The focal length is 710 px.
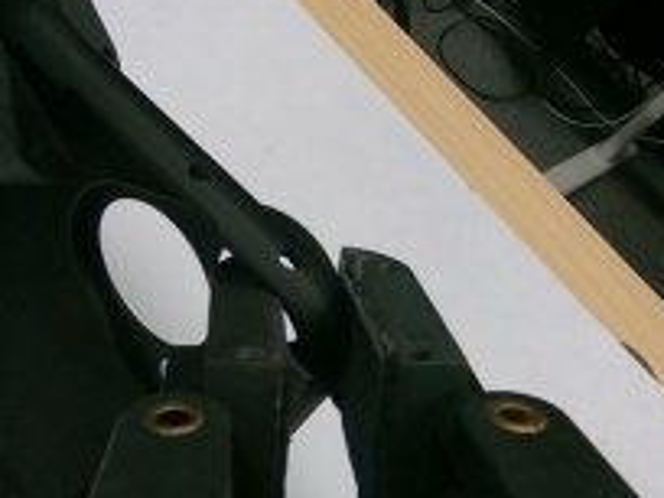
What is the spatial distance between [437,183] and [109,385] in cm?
32.4

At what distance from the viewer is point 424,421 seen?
78mm

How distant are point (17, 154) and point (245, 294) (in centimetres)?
4.4

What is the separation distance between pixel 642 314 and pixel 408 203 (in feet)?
0.616

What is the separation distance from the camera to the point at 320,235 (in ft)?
1.223

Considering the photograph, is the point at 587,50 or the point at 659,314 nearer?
the point at 659,314

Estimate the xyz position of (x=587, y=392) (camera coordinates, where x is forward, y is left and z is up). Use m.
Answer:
(0.396, -0.135, -0.077)

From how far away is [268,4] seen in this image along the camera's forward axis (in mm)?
464

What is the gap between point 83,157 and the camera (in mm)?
107

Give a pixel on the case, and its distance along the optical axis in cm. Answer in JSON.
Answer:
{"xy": [21, 366], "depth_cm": 14.2}

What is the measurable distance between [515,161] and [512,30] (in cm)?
147.3

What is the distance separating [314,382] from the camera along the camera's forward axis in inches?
3.72

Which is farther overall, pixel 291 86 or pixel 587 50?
pixel 587 50

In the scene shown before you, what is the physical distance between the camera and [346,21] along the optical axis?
1.727ft

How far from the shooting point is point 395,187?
42.0cm

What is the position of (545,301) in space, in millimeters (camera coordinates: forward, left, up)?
(421, -120, -30)

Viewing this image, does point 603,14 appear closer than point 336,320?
No

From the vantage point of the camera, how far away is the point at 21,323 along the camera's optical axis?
5.34 inches
